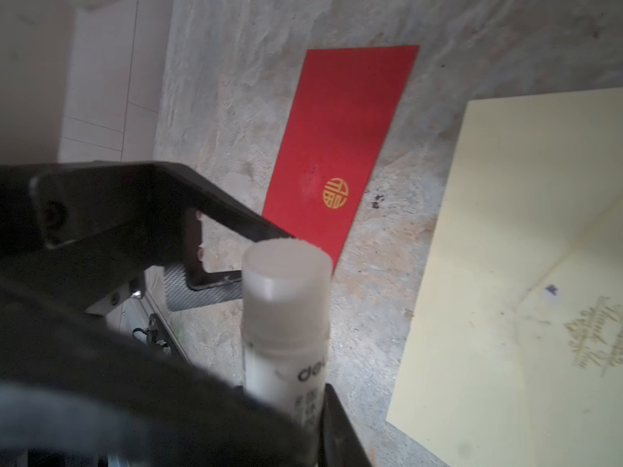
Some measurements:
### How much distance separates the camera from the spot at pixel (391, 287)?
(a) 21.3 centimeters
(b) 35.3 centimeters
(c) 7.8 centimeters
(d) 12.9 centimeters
a

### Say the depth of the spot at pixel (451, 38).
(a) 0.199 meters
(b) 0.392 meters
a

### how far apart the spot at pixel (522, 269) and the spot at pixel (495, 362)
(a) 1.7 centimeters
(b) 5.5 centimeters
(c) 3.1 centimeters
b

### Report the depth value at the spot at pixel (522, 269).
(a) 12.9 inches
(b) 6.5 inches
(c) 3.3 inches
b

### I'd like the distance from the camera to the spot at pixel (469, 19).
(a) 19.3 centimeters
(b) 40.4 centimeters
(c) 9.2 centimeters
a

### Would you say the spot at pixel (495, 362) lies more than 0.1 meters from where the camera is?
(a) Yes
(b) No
a

